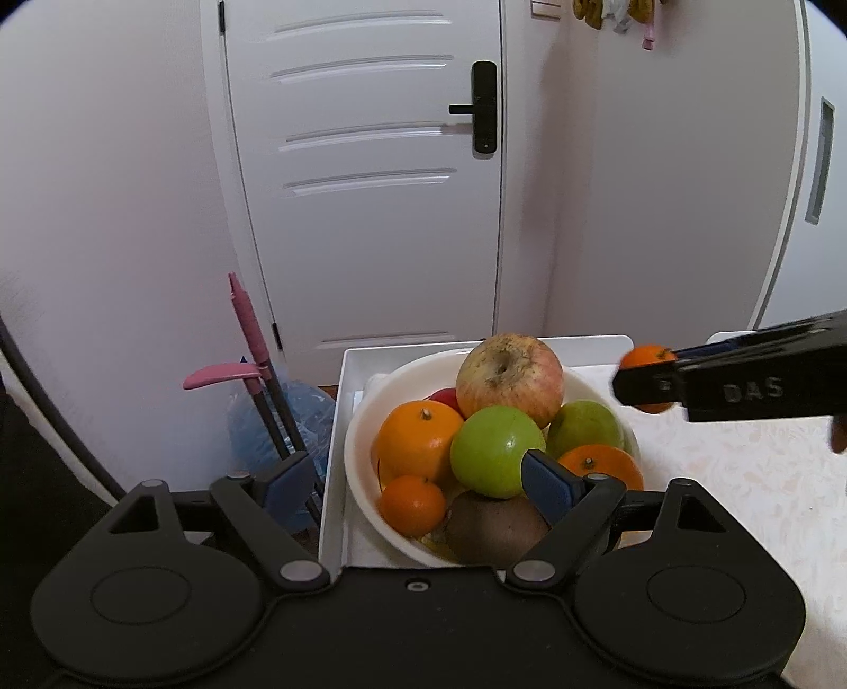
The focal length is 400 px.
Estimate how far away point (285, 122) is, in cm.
89.2
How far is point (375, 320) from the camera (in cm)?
131.4
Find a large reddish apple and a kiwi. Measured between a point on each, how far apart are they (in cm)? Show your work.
Large reddish apple: at (510, 378), depth ≈ 23.1 cm
Kiwi: at (495, 522), depth ≈ 19.4 cm
Offset across the image ≈ 7.7 cm
Depth offset = 23.1 − 19.4 = 3.7 cm
Distance = √(offset across the image² + depth offset²) = √(7.7² + 3.7²) = 8.5 cm
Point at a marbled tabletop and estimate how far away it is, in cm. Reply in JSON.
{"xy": [741, 477], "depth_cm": 23.8}
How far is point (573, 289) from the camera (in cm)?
108.9
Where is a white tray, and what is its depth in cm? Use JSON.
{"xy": [339, 445], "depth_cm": 25.1}
